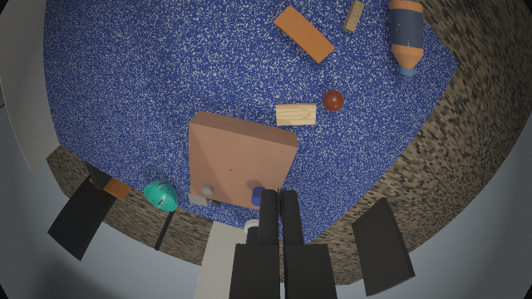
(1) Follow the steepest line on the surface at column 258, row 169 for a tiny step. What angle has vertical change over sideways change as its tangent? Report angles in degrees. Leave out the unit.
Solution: 0
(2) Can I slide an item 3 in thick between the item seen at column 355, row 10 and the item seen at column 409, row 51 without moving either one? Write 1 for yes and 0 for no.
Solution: 0
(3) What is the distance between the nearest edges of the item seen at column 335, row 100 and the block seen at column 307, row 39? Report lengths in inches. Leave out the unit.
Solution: 2
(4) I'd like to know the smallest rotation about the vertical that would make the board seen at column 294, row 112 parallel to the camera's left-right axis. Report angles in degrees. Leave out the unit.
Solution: 5
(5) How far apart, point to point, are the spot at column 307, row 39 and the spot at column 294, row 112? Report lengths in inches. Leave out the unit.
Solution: 5
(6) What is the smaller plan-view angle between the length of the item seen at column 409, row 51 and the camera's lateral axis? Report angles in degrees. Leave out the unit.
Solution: 81
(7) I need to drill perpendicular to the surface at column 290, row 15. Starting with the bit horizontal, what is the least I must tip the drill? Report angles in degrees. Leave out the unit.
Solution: 90
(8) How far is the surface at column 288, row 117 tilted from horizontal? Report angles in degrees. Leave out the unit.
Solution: 0
